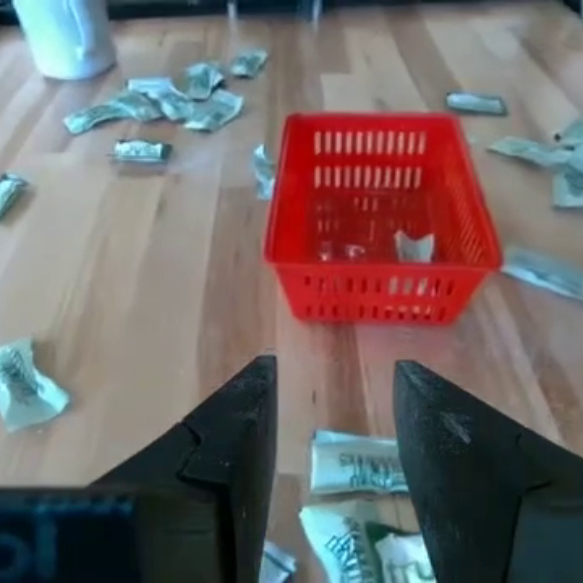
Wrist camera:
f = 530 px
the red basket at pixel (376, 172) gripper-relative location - right by 2in; up by 0in; forward by 11in
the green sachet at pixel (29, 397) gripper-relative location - left by 6in; down by 3in; forward by 5in
